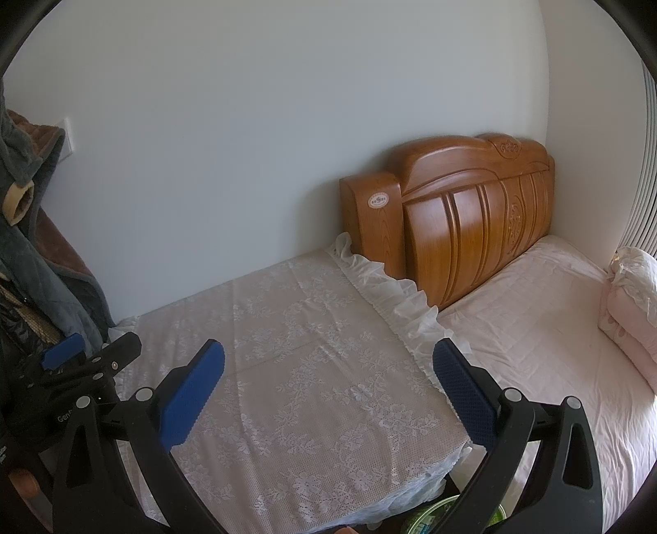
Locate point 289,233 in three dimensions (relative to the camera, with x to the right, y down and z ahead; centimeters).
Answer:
(-10.0, -9.8, 65.3)

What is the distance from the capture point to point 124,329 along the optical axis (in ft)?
1.67

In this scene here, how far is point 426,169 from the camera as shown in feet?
2.03

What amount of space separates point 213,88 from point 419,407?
28.54 inches

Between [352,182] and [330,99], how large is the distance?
0.737 ft

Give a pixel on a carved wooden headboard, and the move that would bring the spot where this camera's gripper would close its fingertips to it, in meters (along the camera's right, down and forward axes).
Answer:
(464, 222), offset (0.435, -0.191, 0.587)

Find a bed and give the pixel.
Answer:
[546,328]

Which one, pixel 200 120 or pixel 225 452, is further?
pixel 200 120

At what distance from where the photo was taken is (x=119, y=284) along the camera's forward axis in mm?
508

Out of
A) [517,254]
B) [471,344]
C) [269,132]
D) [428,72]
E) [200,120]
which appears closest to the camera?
[200,120]

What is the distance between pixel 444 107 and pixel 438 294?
24.77 inches

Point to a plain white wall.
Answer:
(246, 123)

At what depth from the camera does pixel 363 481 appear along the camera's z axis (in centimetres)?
25.0

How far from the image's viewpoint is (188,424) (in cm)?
7.2

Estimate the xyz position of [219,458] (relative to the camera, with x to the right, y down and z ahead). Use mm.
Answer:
(-166, 288, 284)

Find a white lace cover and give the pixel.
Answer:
[295, 378]

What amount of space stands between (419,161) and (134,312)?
0.89 metres

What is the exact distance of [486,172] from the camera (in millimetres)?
723

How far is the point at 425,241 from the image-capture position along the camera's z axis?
0.67 m

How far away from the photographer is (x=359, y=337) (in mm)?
449

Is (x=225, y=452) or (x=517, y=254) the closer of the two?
(x=225, y=452)
